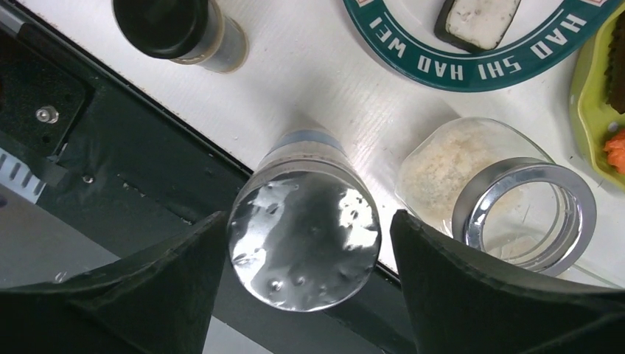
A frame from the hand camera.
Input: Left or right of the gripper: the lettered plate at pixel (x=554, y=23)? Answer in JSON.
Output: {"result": "right"}
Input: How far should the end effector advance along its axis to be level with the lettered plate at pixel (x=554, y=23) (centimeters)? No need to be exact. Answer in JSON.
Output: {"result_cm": 14}
